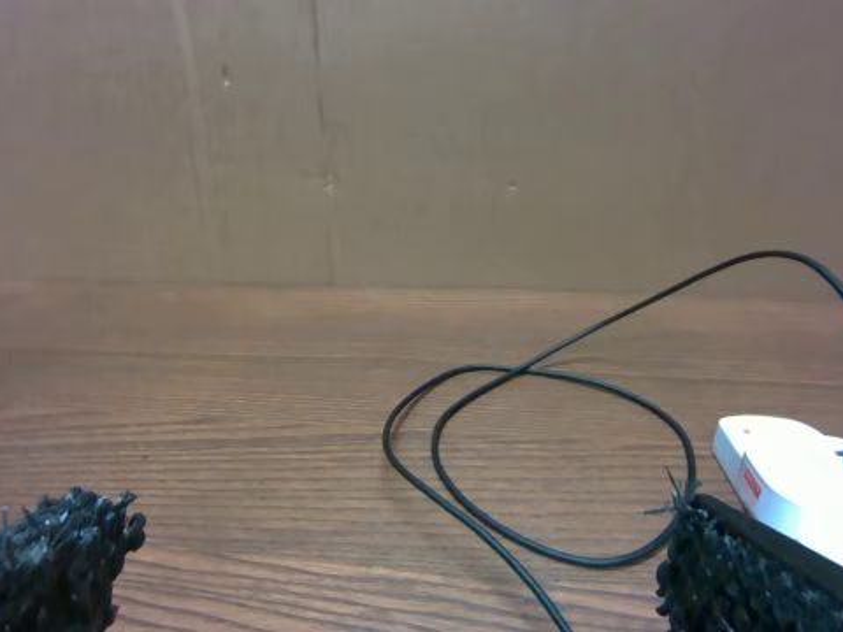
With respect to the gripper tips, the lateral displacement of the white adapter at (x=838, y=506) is 20.5 cm to the right.
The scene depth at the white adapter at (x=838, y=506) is 26.6 cm.
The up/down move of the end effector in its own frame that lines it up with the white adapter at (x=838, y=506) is 12.2 cm down.
